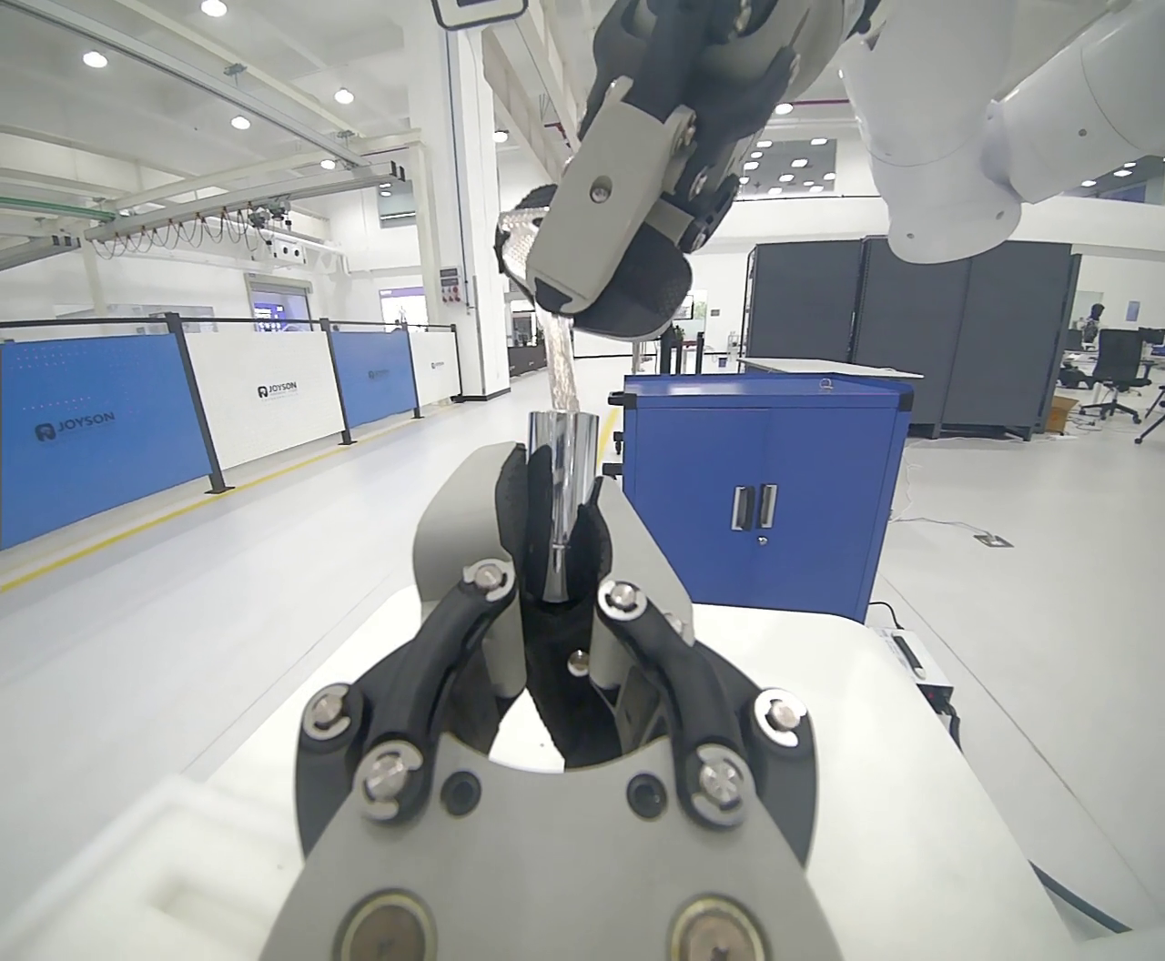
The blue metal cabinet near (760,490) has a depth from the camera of one hundred one centimetres.
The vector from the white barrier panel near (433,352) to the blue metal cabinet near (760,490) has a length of five hundred forty-eight centimetres.
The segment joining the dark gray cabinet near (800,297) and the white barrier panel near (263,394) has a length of four hundred thirty-one centimetres.
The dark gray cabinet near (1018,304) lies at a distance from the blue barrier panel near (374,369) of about five hundred sixty-seven centimetres.
